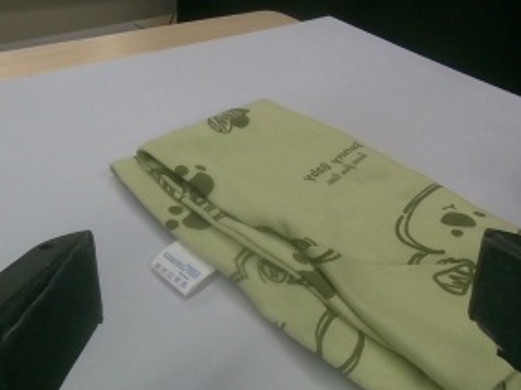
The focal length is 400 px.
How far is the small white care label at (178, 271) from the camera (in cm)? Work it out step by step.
Actual span ≈ 1.8 cm
Edge pixels: (169, 283), (192, 255)
Span in pixels = √((192 − 169)² + (283 − 255)²) = 36 px
Depth = focal length × actual span / span in pixels = 400 × 1.8 / 36 = 20.0 cm
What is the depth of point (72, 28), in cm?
135.7
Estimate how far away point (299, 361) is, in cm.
16.8
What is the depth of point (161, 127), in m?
0.280
